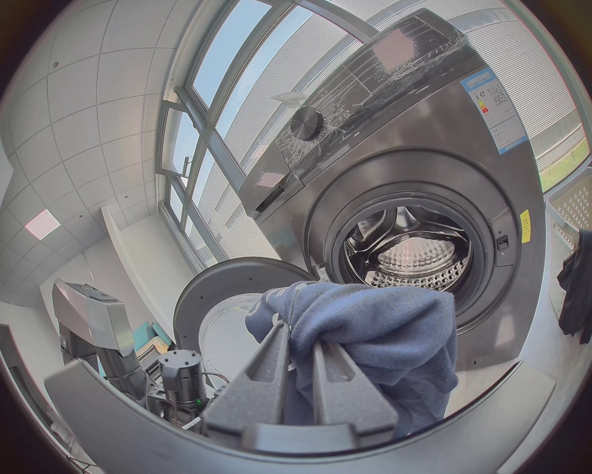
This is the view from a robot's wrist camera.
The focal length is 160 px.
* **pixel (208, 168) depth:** 71.0 in
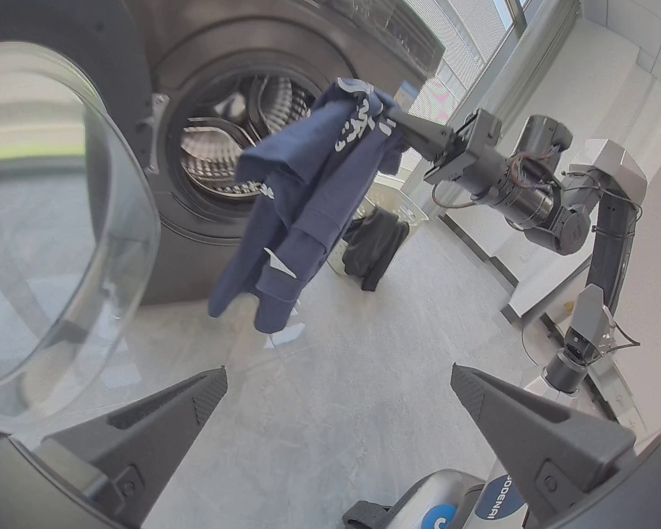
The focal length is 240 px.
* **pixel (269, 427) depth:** 19.9 in
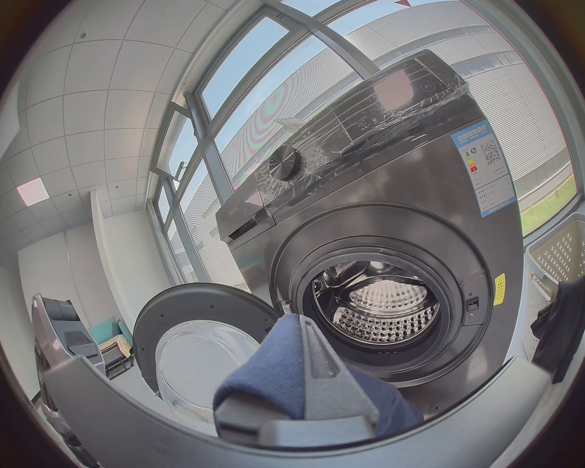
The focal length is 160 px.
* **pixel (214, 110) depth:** 55.2 in
